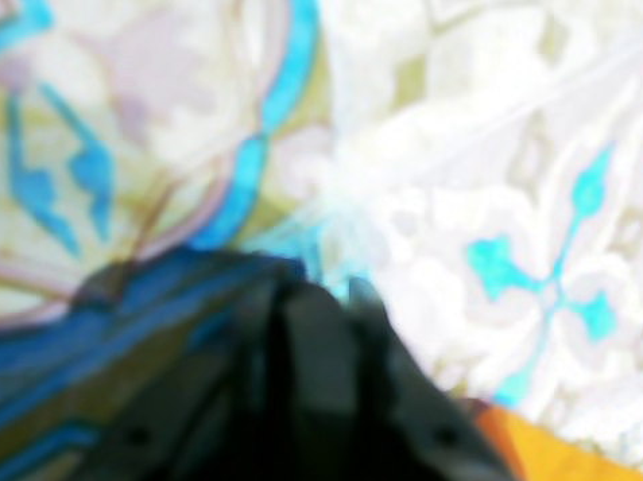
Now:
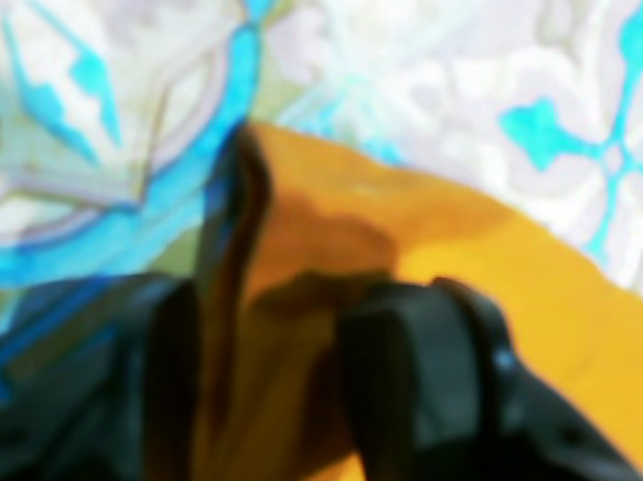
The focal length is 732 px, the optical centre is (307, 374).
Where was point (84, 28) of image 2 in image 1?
[96, 121]
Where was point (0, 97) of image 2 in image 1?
out of view
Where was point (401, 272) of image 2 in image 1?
hidden
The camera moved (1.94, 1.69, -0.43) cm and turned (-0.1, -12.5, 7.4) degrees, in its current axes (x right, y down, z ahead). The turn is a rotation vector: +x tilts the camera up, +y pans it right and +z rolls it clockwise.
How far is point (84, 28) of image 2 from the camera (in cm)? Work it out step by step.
In image 1: (96, 121)
Lens distortion: small
Without the rotation = (96, 121) rotated by (0.1, 12.5, -7.4) degrees = (232, 148)
Parallax in x = 232 - 84 = 148 px
Pixels from centre = 232 - 307 = -75 px
Depth = (focal length * move right - pixels from centre * move ahead) / parallax = (732 * 1.94 - (-75) * (-0.43)) / 148 = (1420.08 - 32.25) / 148 = 1387.83 / 148 = 9.4 cm
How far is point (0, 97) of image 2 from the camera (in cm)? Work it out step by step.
In image 1: out of view, so can't triangulate
Depth by eye ~ 9.5 cm
